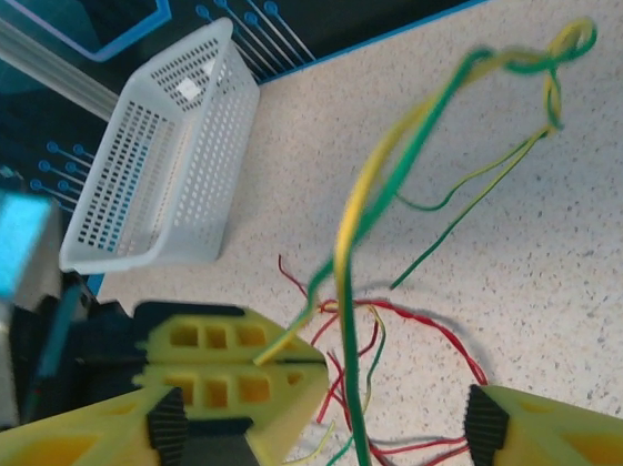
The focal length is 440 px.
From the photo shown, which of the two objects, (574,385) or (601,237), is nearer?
(574,385)

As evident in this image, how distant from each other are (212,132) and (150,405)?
1.619ft

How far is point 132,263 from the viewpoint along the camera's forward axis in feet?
1.57

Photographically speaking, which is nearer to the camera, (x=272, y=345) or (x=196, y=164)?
(x=272, y=345)

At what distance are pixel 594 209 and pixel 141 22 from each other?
0.62m

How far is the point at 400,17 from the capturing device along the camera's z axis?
529 mm

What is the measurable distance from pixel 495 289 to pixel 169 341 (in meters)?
0.26

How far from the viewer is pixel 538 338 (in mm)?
300

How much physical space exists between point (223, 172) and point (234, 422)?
461mm

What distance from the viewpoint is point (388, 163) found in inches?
17.31

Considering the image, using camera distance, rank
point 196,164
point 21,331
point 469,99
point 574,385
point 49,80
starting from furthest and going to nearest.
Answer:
point 49,80 → point 196,164 → point 469,99 → point 574,385 → point 21,331

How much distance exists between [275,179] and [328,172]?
0.273 feet

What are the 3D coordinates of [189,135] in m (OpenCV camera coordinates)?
(-0.203, -0.161, 0.729)

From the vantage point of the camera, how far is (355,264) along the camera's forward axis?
1.388 feet

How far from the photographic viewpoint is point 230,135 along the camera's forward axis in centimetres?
57.5

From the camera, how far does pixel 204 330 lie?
15.8 centimetres

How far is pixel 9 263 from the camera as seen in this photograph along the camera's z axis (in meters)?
0.10

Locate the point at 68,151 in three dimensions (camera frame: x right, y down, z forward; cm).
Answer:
(-43.5, -14.6, 78.2)

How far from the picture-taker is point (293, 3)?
0.55 m

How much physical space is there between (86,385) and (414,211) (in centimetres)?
32.3

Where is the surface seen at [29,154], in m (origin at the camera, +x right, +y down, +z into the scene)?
(-0.473, -0.131, 0.734)

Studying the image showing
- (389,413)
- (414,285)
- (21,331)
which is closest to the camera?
(21,331)

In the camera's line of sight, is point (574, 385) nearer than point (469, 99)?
Yes
